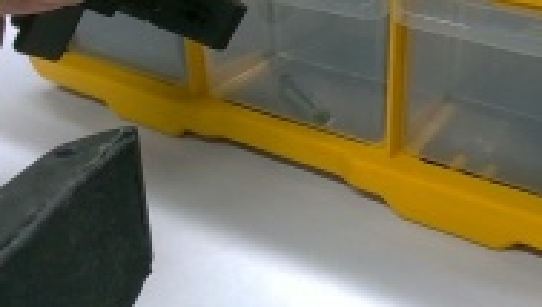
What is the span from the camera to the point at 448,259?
0.26 meters

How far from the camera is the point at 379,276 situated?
253 mm

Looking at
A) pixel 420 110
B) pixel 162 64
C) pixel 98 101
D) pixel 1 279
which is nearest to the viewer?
pixel 1 279

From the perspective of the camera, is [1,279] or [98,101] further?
[98,101]

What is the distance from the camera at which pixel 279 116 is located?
326mm

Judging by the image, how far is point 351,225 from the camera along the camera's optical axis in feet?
0.93

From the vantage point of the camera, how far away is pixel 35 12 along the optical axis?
0.22 m

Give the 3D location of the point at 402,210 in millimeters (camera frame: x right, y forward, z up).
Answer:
(60, 280, -26)

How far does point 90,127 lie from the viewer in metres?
0.38

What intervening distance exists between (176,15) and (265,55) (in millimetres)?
60

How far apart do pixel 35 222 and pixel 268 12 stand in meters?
0.24

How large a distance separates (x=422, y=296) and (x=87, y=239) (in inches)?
7.13

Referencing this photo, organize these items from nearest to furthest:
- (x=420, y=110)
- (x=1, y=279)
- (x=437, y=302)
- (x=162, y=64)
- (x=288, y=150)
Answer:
(x=1, y=279) < (x=437, y=302) < (x=420, y=110) < (x=288, y=150) < (x=162, y=64)

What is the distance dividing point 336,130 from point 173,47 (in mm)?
111

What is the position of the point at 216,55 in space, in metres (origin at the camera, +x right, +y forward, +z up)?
(-0.027, 0.335, 0.052)

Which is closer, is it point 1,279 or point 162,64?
point 1,279

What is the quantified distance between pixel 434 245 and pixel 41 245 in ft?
0.70

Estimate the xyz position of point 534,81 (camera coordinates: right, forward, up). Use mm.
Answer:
(103, 230, 28)

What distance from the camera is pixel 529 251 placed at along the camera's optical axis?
0.837ft

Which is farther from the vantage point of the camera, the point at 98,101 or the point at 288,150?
the point at 98,101

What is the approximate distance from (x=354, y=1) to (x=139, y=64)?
0.557ft

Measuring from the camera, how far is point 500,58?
23.5 centimetres

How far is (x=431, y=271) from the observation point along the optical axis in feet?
0.83
